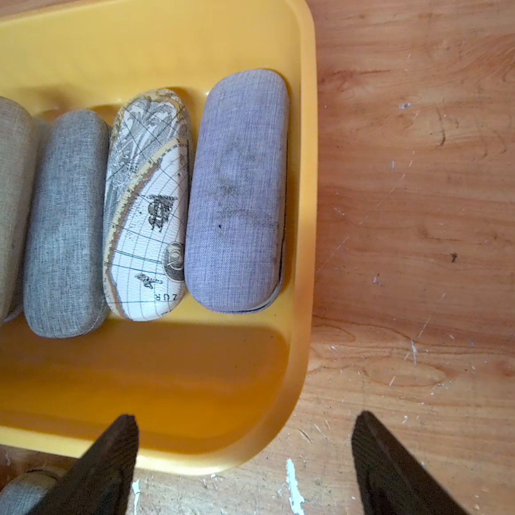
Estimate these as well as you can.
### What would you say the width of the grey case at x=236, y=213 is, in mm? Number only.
60

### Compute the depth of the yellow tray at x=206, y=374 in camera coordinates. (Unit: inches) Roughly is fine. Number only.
8

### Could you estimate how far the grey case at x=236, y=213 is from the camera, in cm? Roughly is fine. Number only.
18

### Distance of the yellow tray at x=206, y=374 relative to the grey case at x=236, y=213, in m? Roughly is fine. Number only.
0.10

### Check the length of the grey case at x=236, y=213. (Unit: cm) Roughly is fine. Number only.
15

